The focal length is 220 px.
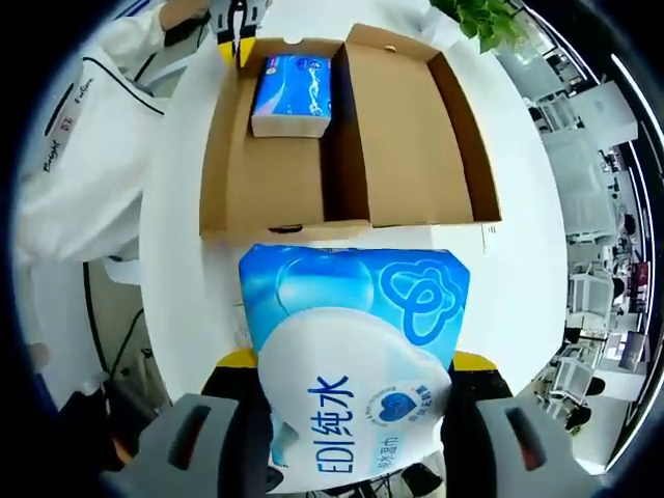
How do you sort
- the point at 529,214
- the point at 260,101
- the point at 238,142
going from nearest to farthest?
the point at 260,101
the point at 238,142
the point at 529,214

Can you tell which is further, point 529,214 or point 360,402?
point 529,214

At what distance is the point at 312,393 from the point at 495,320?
1.470 feet

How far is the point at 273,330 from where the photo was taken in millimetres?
66

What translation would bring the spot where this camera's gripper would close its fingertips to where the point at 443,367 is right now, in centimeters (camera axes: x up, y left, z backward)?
(1.2, -2.4, 5.8)

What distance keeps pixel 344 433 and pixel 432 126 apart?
30.7 centimetres

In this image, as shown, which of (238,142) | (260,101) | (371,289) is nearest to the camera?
(371,289)

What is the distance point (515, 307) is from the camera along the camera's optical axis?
0.39 m

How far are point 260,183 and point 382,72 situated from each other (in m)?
0.22

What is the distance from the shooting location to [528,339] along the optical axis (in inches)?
16.58

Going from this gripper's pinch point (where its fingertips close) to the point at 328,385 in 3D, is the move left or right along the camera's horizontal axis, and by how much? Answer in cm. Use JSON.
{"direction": "left", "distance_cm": 1.8}

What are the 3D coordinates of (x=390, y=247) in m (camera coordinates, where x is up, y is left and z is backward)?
(0.008, -0.058, -0.302)

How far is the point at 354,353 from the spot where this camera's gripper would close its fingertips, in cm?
6.9

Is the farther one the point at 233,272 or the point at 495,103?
the point at 495,103

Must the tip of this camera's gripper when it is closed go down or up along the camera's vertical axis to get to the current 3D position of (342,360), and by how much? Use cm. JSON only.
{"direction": "up", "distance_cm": 2.1}

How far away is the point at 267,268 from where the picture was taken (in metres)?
0.07

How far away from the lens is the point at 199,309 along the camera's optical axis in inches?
8.75

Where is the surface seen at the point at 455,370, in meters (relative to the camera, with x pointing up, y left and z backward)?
(-0.048, -0.043, -0.072)

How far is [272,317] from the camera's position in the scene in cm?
6.5

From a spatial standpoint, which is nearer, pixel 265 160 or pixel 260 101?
pixel 260 101

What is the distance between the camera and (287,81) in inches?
8.30

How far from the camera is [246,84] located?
249 millimetres

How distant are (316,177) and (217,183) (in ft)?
0.42

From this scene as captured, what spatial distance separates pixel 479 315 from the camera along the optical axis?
13.82 inches

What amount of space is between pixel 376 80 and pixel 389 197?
0.17 metres

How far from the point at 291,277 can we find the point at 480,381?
81mm

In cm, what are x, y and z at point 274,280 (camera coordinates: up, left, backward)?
(-0.8, 2.3, -6.4)
